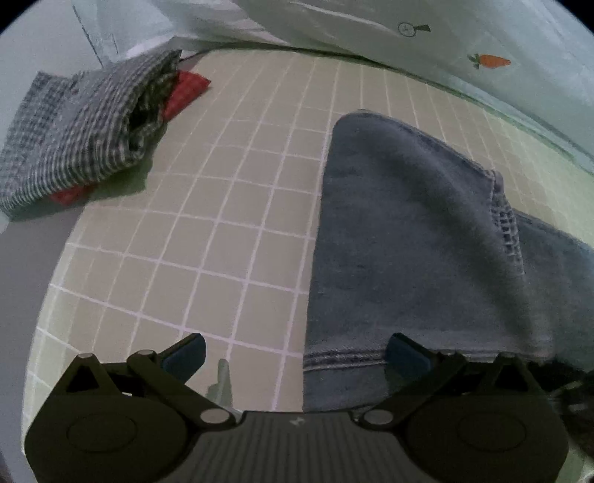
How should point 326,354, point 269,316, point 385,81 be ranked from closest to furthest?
1. point 326,354
2. point 269,316
3. point 385,81

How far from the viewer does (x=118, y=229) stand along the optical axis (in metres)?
0.22

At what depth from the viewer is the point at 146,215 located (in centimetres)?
22.9

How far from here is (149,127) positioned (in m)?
0.25

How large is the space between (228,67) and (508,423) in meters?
0.49

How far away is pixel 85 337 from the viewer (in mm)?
182

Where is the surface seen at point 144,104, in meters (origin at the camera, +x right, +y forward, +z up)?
(-0.174, 0.239, 0.187)

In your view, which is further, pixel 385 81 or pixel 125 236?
pixel 385 81

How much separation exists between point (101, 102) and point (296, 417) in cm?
33.9

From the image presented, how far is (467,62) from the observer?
286 mm

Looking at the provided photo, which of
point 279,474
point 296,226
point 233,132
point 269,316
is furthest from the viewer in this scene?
point 233,132

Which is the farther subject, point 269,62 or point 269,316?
point 269,62

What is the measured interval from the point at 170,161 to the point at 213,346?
0.20 metres

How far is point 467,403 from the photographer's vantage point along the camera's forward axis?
0.06m

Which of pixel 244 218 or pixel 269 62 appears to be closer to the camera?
pixel 244 218

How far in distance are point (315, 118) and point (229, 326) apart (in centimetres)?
25.0

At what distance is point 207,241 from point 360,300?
0.428ft

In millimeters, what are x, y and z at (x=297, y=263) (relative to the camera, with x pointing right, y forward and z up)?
(0, 216, 4)

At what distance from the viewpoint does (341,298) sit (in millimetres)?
179

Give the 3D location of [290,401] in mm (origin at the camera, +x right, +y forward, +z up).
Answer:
(-4, 175, -90)

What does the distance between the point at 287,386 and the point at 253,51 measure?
20.06 inches

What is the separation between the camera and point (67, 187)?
8.38 inches

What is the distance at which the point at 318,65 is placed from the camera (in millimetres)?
353
